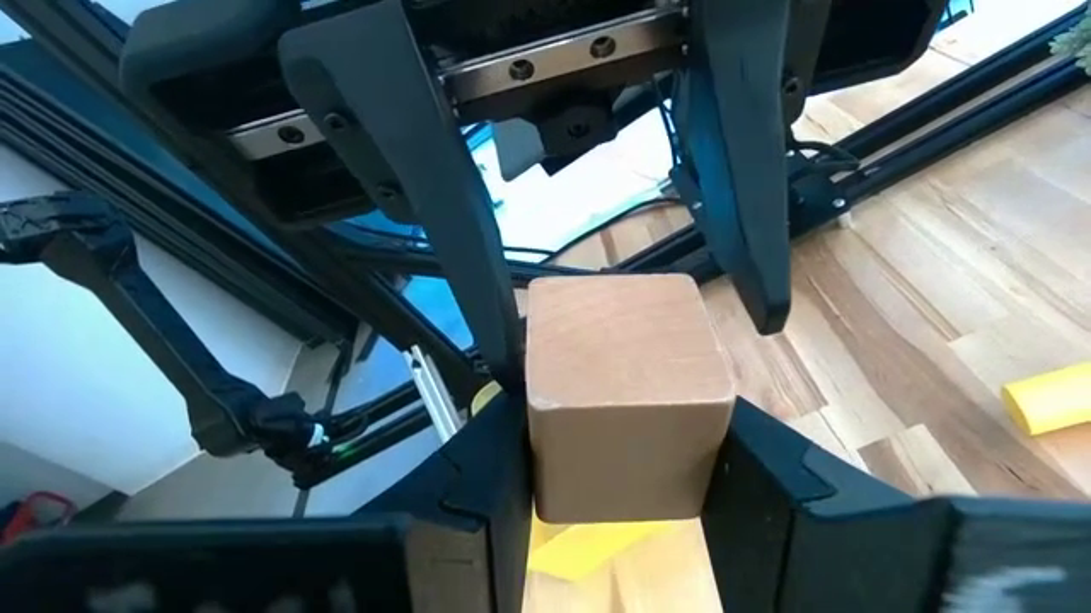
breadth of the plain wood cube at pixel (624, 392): 0.03 m
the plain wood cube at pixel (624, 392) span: 0.04 m
